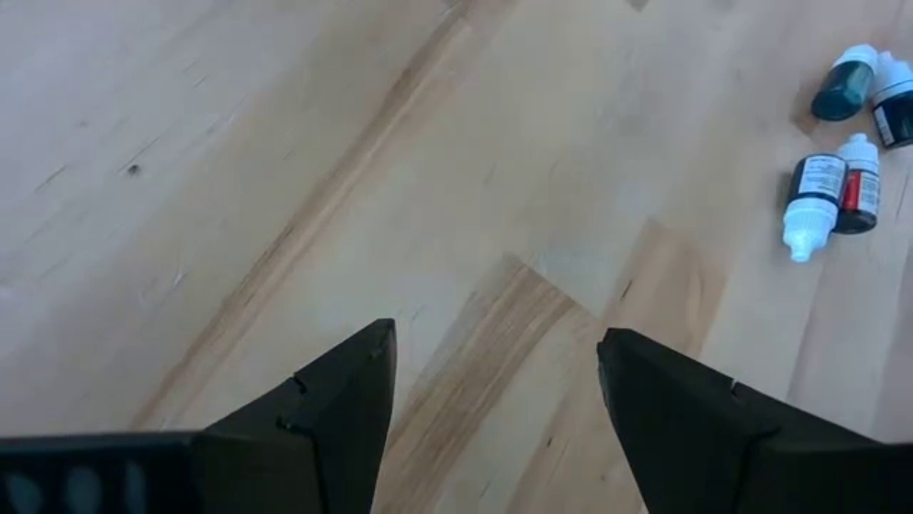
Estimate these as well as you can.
For someone facing the lens head-on, which arm, left or right, could reach the white cap at pixel x=809, y=219 without crossing their body? Format: JSON
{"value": "left"}
Which side of the image centre has room free of the small bottle at pixel x=819, y=176, right or left? Format: JSON
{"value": "left"}
Does the right side of the frame lie nearer to the small bottle at pixel x=819, y=176 than the left side does? Format: JSON
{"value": "yes"}
Is the pixel column number of the white cap at pixel x=809, y=219 higher than that of the image's centre column? Format: JSON
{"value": "yes"}
